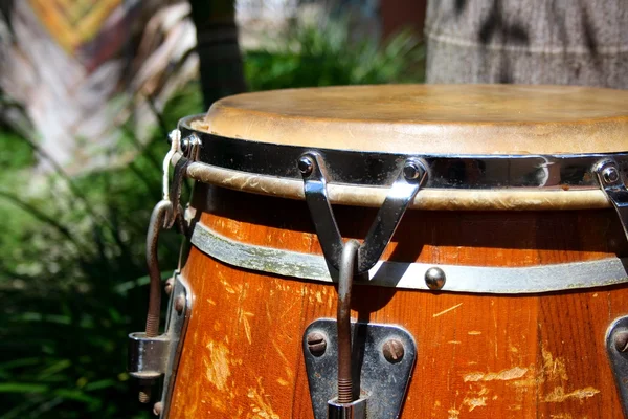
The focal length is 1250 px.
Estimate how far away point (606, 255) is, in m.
0.569
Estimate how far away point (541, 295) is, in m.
0.560
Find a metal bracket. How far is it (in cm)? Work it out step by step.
Position in the image: (162, 346)
Edges: (155, 413), (182, 278)
Apparent size = sqrt((182 - 155)^2 + (413 - 278)^2) = 138 px
Real size ≈ 7.2 cm
Depth = focal length * real size / apparent size = 1250 * 7.2 / 138 = 65.2 cm
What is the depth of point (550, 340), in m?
0.560
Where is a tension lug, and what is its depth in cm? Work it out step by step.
Position in the image: (381, 220)
Edges: (310, 214), (413, 199)
Apparent size = sqrt((413 - 310)^2 + (214 - 199)^2) = 104 px
Real size ≈ 4.7 cm
Depth = focal length * real size / apparent size = 1250 * 4.7 / 104 = 56.5 cm
